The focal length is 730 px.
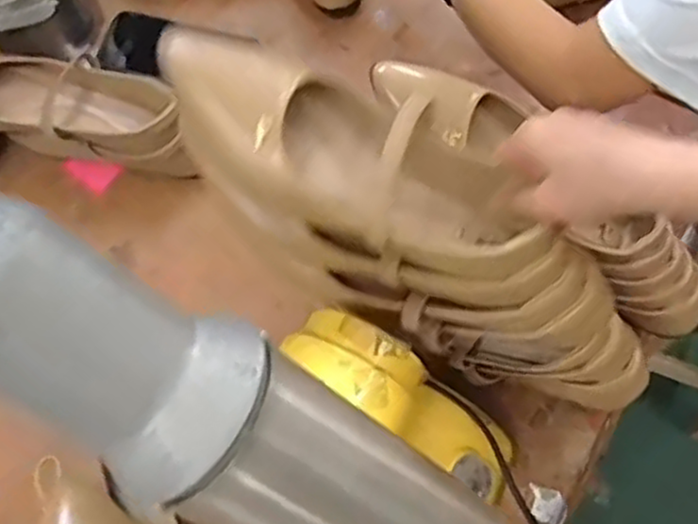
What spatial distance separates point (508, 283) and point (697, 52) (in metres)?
0.246

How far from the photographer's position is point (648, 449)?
4.474ft

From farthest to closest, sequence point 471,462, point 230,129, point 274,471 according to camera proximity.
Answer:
point 471,462 > point 230,129 > point 274,471

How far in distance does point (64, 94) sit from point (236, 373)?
0.608m

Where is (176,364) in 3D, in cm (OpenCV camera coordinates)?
(-4.6, 2.7, 19.7)

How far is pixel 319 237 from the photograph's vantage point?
0.456 m

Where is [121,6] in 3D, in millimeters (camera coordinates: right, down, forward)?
(-252, -283, 819)

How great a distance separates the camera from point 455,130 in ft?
1.785

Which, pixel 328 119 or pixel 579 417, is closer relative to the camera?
pixel 328 119

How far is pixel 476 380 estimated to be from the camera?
1.966 feet

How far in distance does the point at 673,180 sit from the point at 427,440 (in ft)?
0.894

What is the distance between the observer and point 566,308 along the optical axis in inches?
18.86

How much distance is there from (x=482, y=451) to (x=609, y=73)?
1.038ft

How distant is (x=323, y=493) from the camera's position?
9.18 inches

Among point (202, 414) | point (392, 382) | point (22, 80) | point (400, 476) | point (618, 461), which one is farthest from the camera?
point (618, 461)

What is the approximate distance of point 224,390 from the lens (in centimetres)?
20.1

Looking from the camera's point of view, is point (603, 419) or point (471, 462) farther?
point (603, 419)

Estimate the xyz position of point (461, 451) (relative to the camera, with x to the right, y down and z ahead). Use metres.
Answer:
(0.089, 0.149, 0.572)

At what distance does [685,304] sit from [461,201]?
26.6 cm

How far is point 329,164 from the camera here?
17.98 inches

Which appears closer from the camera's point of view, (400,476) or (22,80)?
(400,476)

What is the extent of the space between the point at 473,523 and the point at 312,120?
279 millimetres

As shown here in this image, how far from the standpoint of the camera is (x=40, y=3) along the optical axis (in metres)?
0.707
